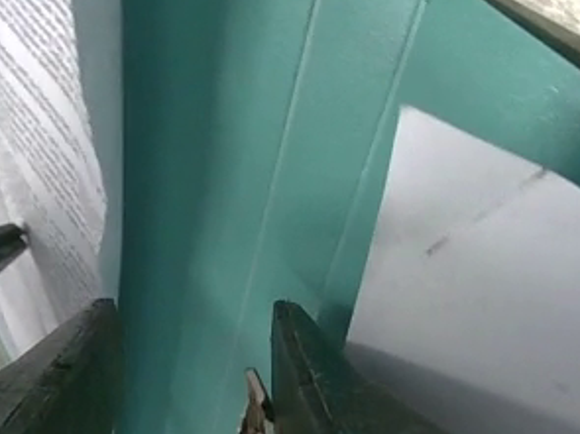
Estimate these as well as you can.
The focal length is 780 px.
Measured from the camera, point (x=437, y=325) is 0.117 metres away.
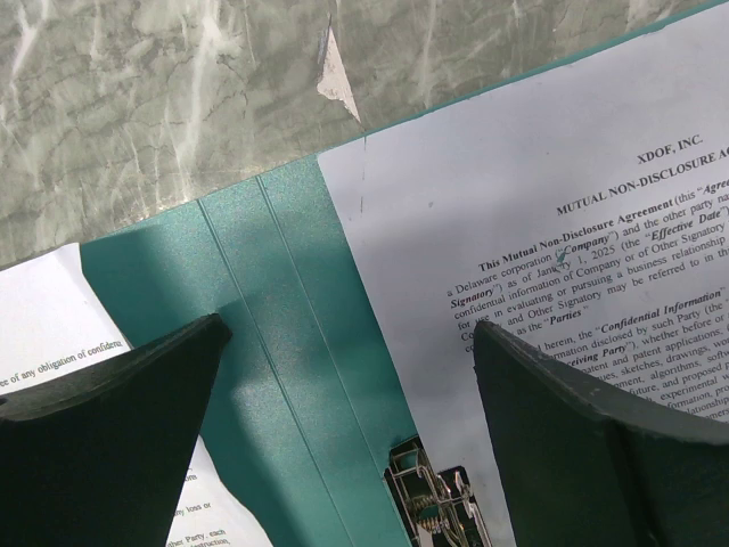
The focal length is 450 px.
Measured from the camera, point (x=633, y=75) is 0.134 metres away.
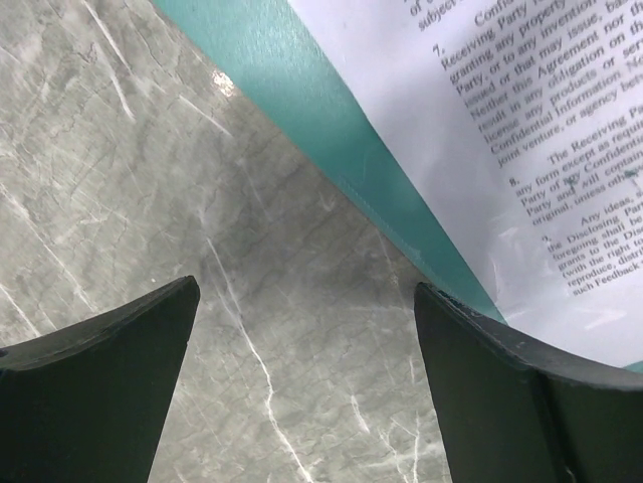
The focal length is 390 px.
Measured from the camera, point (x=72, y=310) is 0.178 metres away.
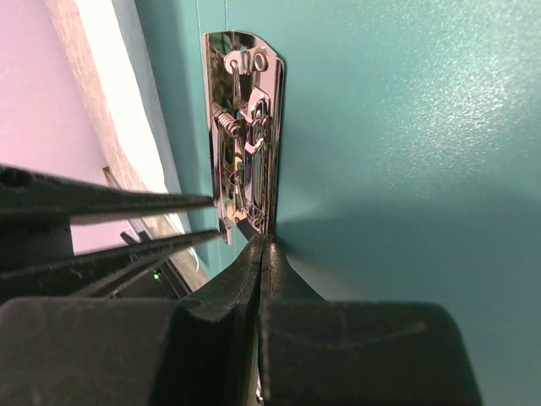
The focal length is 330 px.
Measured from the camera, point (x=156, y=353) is 0.031 metres away.
